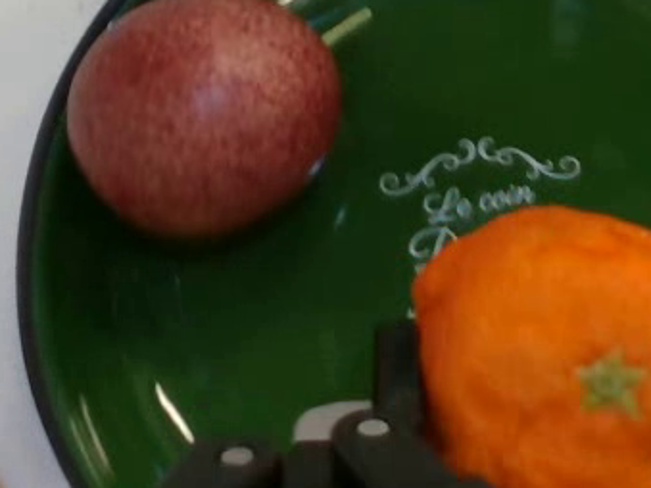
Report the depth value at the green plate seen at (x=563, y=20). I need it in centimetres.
approx. 32.6 centimetres
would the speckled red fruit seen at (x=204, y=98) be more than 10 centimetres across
nope
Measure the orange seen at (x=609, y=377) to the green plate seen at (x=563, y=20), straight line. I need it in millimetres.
approx. 189 millimetres
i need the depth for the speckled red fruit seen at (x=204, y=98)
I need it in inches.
approx. 10.4 inches
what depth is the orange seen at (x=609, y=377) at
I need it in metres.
approx. 0.151 metres
